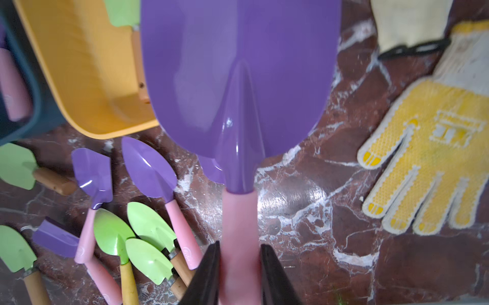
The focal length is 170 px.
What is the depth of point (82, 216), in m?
0.322
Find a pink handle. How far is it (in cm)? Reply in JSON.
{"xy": [240, 290], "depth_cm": 7.4}
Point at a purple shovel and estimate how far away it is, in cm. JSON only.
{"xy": [238, 59], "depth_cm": 7.4}
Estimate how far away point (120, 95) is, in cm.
25.4
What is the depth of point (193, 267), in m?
0.260
